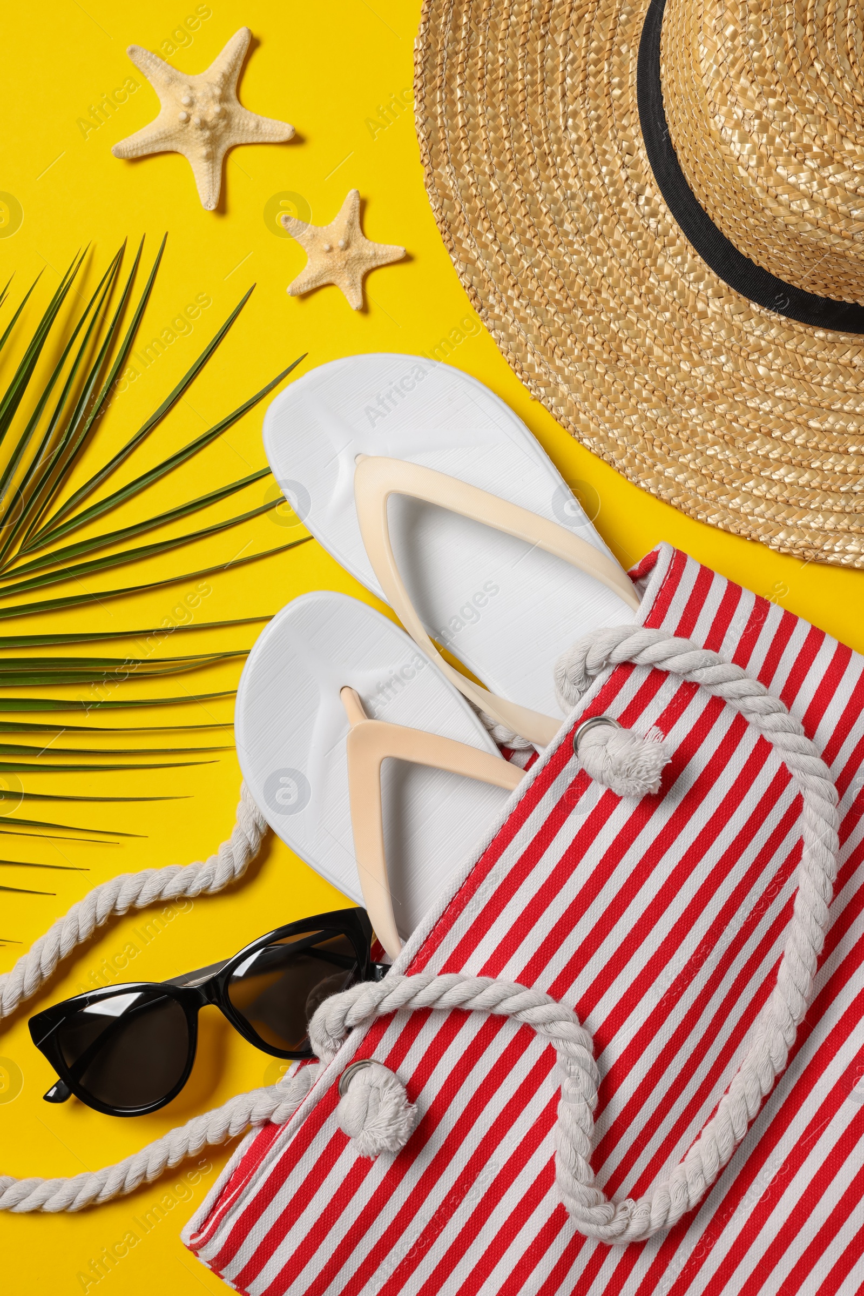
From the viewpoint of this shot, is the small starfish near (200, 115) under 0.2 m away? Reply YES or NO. NO
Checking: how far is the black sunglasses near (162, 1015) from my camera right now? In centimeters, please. 39.7 cm
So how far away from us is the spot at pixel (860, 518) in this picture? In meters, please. 0.420 m
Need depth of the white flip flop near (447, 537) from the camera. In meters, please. 0.438 m
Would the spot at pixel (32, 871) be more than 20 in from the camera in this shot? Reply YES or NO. NO
